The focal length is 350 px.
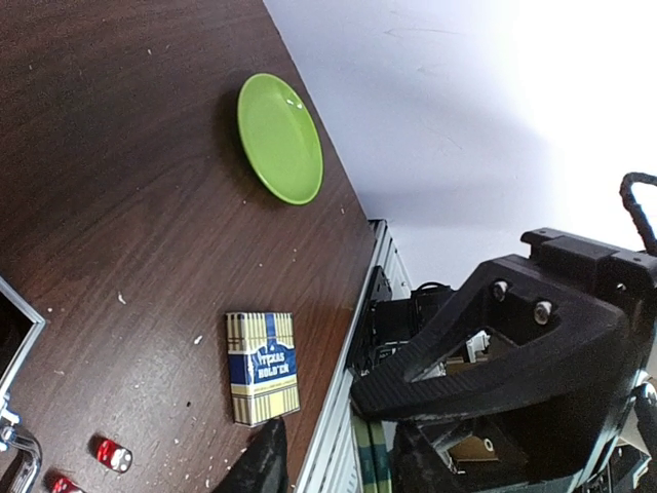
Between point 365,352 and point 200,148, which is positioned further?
point 365,352

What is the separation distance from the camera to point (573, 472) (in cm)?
8.7

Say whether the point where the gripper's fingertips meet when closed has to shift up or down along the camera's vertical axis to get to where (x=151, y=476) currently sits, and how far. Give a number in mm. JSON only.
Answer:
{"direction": "down", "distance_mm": 90}

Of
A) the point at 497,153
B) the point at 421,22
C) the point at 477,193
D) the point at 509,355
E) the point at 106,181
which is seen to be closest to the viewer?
the point at 509,355

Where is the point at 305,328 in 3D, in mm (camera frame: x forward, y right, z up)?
(365, -34, -77)

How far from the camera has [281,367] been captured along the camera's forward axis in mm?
284

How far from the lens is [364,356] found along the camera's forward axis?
18.15 inches

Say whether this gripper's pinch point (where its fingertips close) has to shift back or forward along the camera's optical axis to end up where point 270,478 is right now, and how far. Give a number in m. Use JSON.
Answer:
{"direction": "back", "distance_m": 0.024}

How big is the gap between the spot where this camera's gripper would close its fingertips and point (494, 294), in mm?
71

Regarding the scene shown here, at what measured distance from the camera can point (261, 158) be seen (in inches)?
13.17

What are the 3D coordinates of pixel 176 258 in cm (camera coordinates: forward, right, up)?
(23.2, -11.6, -0.1)

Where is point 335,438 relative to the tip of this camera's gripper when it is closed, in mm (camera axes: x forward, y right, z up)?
(281, -3, -163)

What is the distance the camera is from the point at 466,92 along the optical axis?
446 millimetres

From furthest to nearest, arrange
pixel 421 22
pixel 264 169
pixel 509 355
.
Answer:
pixel 421 22 > pixel 264 169 > pixel 509 355

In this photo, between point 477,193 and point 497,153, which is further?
point 477,193

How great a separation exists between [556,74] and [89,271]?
1.895 feet

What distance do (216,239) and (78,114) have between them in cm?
14.6

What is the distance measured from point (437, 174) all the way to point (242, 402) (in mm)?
467

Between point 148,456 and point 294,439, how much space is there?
0.539 ft

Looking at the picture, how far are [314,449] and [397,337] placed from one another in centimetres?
20.0

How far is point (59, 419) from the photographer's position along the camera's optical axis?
0.132 metres

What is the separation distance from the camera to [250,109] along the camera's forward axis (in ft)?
1.054

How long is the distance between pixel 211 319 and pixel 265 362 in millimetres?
55

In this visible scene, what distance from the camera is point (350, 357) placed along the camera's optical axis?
43.7cm

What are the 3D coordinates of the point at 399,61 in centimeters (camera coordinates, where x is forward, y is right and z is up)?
(44.0, 9.1, 28.1)

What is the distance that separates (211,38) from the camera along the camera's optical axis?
11.36 inches

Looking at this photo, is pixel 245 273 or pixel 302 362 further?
pixel 302 362
